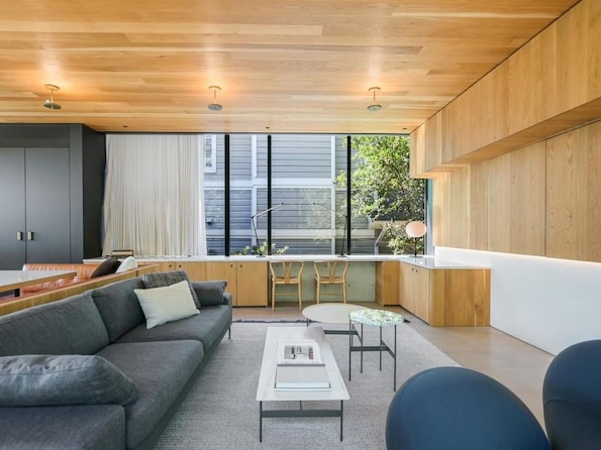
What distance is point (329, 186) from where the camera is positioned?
561 cm

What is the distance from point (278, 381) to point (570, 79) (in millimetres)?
2748

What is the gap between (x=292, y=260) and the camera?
4.91 metres

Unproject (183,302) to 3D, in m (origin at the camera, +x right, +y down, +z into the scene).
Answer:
(-1.03, 0.68, 2.81)

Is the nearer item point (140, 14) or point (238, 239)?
point (140, 14)

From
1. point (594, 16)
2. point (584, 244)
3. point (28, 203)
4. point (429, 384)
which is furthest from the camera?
point (28, 203)

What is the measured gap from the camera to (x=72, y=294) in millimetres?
2411

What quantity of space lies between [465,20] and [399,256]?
3.58 meters

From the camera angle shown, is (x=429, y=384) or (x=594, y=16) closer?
(x=429, y=384)

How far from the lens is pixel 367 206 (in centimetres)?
558

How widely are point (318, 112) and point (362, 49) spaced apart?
1.47m

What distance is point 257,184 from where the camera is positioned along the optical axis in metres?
5.55

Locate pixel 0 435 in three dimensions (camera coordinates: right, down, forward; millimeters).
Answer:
(-1050, 737, 1094)

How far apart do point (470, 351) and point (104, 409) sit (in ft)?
10.3

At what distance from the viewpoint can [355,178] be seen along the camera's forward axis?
560cm

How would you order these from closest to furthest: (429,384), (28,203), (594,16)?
1. (429,384)
2. (594,16)
3. (28,203)

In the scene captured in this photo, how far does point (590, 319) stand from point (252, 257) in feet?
13.2

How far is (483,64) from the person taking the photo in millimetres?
2927

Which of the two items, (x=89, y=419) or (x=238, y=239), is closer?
(x=89, y=419)

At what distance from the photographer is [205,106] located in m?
3.99

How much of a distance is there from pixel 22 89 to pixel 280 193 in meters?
3.50

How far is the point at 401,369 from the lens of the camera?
8.96 feet

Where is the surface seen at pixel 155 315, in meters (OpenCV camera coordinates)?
(-1.20, 0.75, 2.62)
